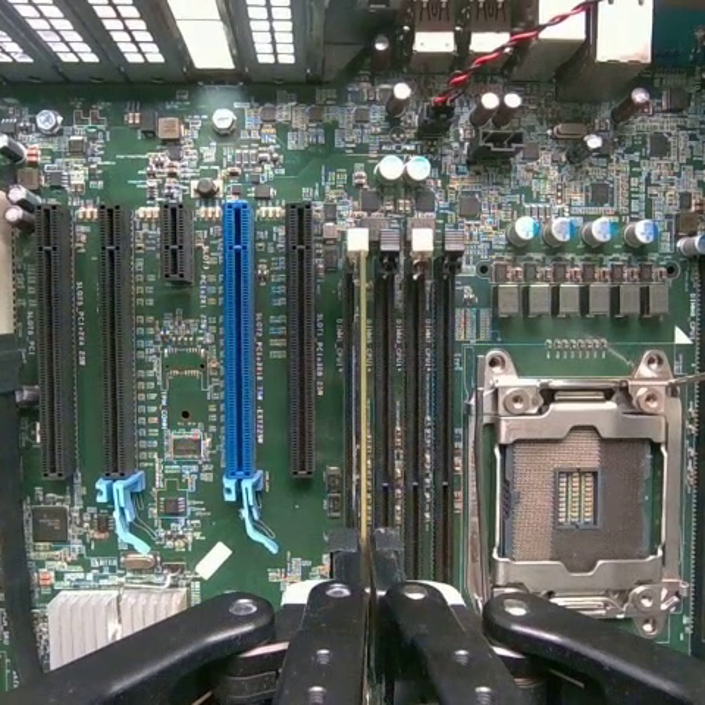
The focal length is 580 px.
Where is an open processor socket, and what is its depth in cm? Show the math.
Position in the image: (577, 485)
Edge pixels: (475, 492), (681, 494)
Apparent size = sqrt((681 - 475)^2 + (494 - 492)^2) = 206 px
Actual size: about 7.4 cm
Distance = focal length * actual size / apparent size = 580 * 7.4 / 206 = 20.8 cm
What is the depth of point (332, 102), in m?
0.197
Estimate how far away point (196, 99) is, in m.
0.196
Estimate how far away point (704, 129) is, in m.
0.201
